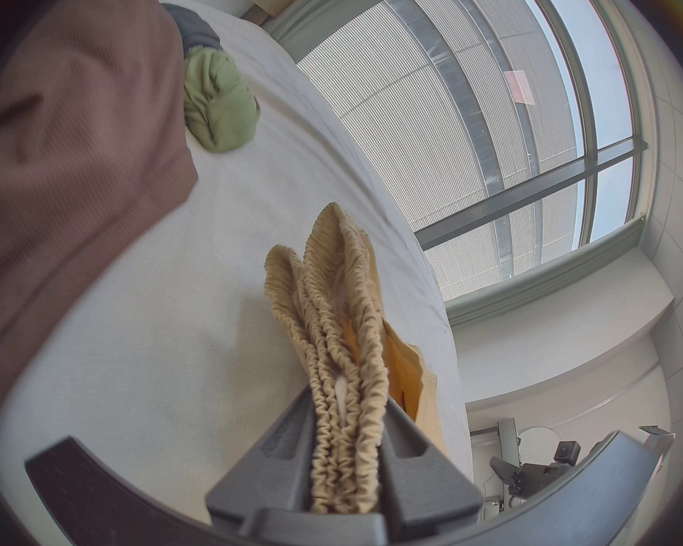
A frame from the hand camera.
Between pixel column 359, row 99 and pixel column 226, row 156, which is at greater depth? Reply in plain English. My answer is pixel column 359, row 99.
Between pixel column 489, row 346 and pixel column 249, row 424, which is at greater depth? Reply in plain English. My answer is pixel column 489, row 346.
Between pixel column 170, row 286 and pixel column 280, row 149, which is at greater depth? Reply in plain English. My answer is pixel column 280, row 149.
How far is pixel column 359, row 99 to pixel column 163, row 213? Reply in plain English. The distance is about 119 cm.
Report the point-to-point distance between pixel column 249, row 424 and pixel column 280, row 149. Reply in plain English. My estimate is 29 cm.
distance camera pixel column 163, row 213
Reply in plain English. About 9 cm.
